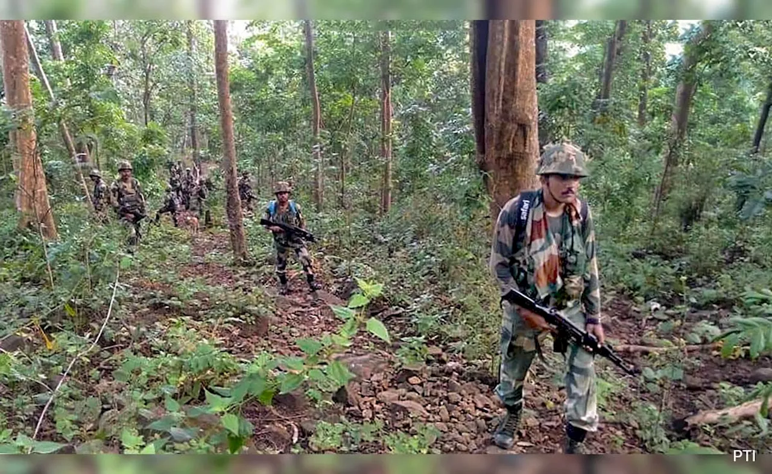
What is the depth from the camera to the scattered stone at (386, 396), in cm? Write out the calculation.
Edge pixels: (377, 398), (399, 393)
True span across the line of sight ≈ 14.7 cm
Span in the image = √((399 - 377)² + (398 - 393)²) = 23 px
Focal length ≈ 550 px
Depth = focal length · true span / span in the image = 550 · 14.7 / 23 = 351.5 cm
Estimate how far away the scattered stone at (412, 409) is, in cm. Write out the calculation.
Edge pixels: (390, 402), (429, 415)
True span across the line of sight ≈ 25.1 cm
Span in the image = √((429 - 390)² + (415 - 402)²) = 41 px
Depth = focal length · true span / span in the image = 550 · 25.1 / 41 = 336.7 cm
